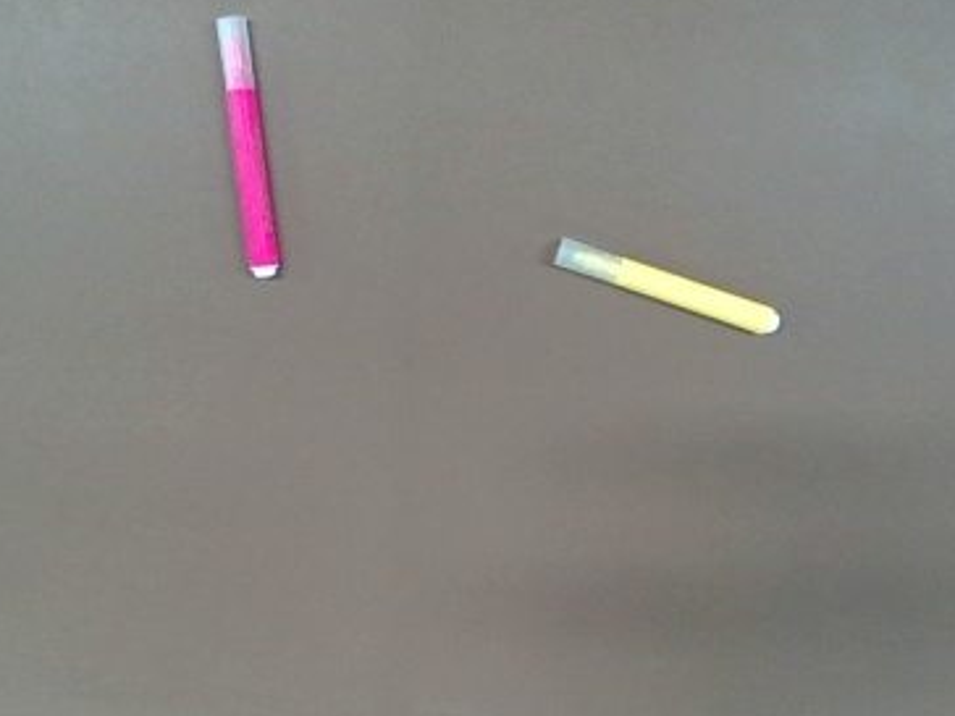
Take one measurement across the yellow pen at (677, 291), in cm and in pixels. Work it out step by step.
Physical size ≈ 13.3 cm
Opposite edges: (555, 250), (776, 325)
Apparent size = √((776 - 555)² + (325 - 250)²) = 233 px
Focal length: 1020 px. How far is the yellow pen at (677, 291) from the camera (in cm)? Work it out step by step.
Depth = focal length · physical size / apparent size = 1020 · 13.3 / 233 = 58.2 cm
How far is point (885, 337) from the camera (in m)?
0.58
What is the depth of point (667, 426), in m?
0.60
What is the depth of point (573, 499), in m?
0.61
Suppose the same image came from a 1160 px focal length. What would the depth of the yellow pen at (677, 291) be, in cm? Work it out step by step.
Depth = focal length · physical size / apparent size = 1160 · 13.3 / 233 = 66.2 cm
